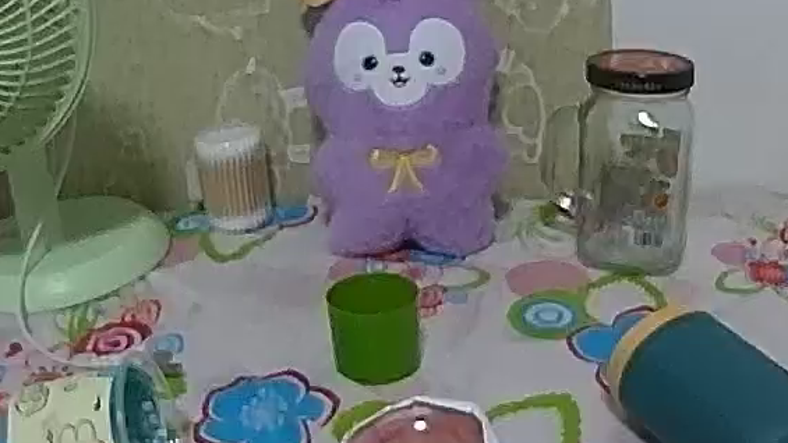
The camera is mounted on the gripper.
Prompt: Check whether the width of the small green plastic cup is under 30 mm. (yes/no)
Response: No

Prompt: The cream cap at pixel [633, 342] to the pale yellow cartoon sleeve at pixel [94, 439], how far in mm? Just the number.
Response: 257

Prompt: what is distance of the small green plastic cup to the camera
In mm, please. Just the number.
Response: 459

